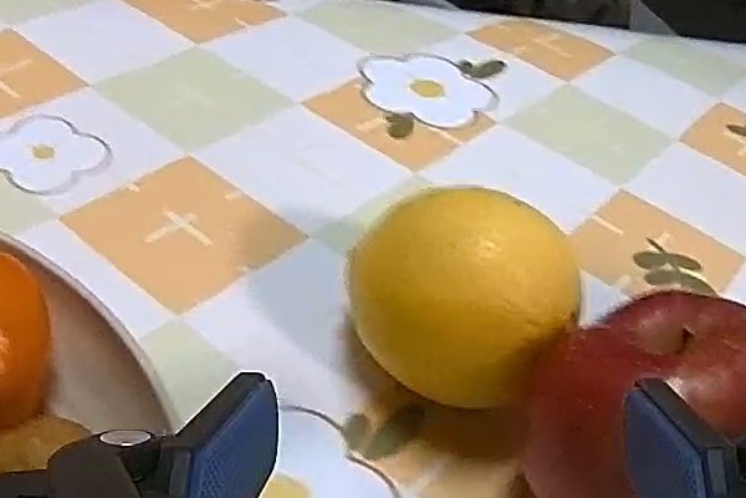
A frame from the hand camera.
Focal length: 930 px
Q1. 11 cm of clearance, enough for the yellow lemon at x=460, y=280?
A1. yes

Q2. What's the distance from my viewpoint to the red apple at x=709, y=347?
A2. 19.8 cm

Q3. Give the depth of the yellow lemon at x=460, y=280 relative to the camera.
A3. 21.8 cm

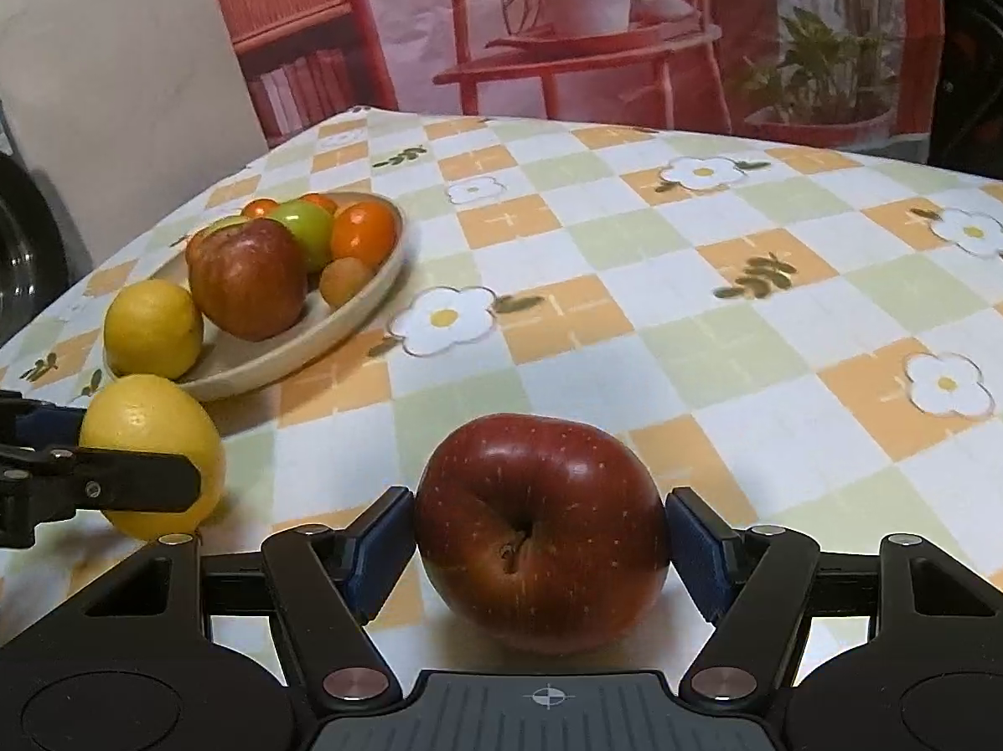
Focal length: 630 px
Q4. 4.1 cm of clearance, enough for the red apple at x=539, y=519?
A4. no

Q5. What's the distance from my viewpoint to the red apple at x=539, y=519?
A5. 12.1 cm

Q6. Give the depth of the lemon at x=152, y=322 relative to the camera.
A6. 26.7 cm

